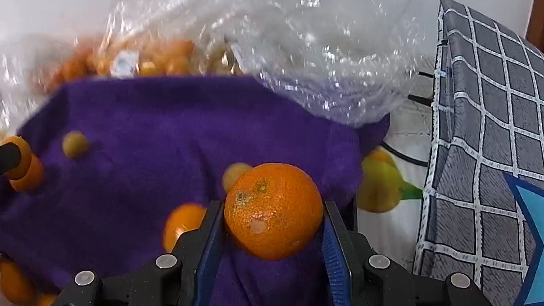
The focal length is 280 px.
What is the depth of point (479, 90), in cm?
18.9
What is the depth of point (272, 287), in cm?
13.6
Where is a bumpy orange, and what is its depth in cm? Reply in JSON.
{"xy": [273, 206], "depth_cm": 10.1}
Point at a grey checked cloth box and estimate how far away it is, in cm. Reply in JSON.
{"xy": [507, 112], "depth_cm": 18.3}
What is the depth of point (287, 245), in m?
0.10
